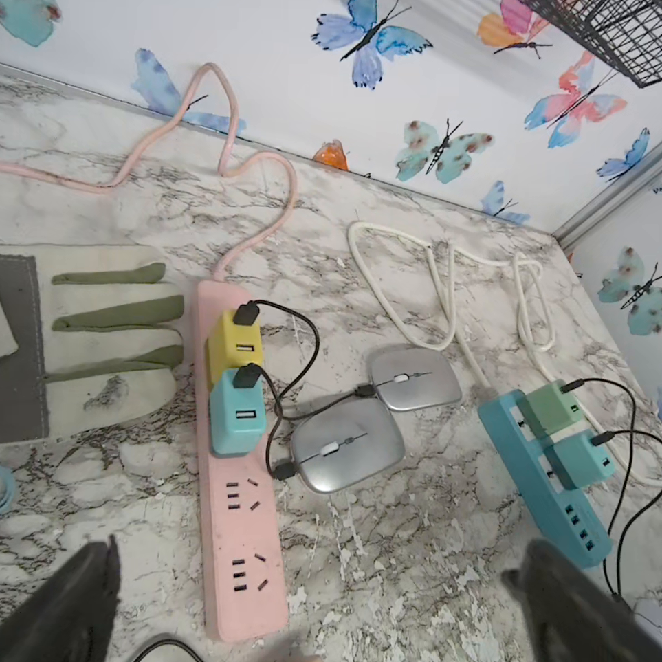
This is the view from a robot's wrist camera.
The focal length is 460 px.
[request] Between the teal charger located at (236, 414) and the cabled mouse located at (350, 451), which has the smaller pixel column number, counting from the image's left edge: the teal charger located at (236, 414) or the cabled mouse located at (350, 451)?
[reply] the teal charger
[request] Wiping the photo from its left edge toward its right edge, which gets reached sooner, the cabled mouse located at (350, 451) or the yellow charger located at (233, 345)?
[reply] the yellow charger
